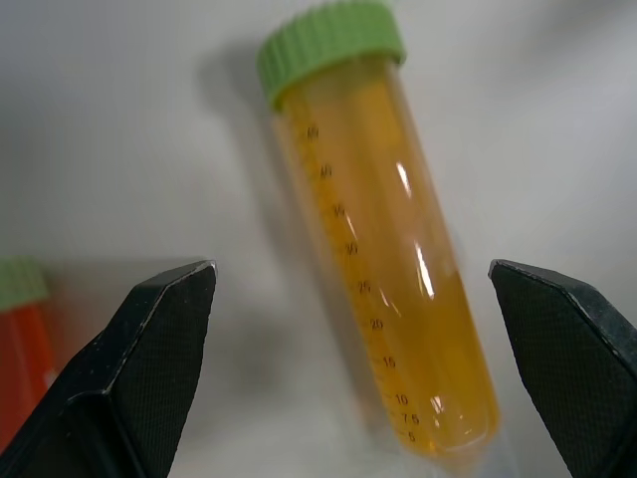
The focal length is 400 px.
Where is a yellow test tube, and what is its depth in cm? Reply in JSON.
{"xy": [328, 67], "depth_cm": 8.6}
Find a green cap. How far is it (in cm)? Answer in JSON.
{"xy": [336, 32], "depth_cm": 8.4}
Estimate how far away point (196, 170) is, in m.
0.110
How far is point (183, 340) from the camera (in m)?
0.079
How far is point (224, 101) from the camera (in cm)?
10.9
